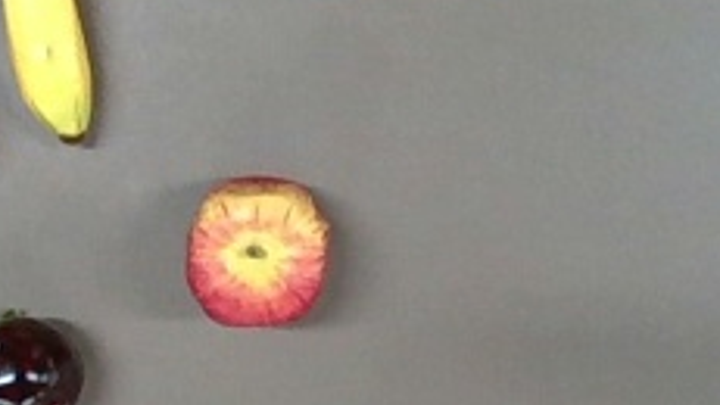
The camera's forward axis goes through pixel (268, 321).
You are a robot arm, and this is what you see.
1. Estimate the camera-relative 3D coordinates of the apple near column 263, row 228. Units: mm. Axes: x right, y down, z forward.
[-2, -41, 538]
